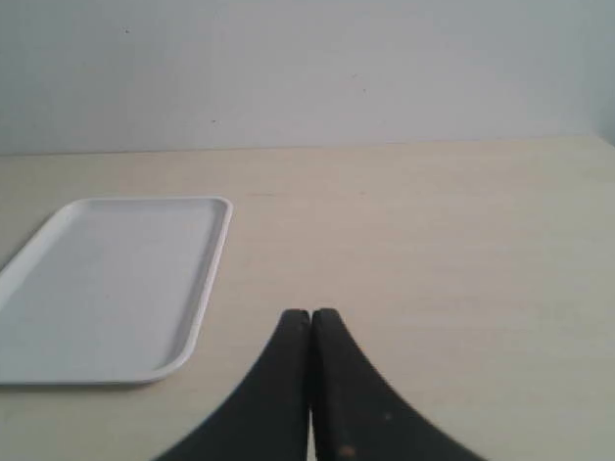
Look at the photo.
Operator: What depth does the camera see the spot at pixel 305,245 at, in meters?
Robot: 0.481 m.
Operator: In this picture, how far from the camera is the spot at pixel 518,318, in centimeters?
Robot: 38.8 cm.
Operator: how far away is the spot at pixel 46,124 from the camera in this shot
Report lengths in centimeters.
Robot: 65.9 cm.
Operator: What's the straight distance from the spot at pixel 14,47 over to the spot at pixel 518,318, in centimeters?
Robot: 64.3 cm.
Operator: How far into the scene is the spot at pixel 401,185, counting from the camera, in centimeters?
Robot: 58.1 cm.
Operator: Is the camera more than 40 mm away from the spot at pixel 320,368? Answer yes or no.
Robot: Yes.
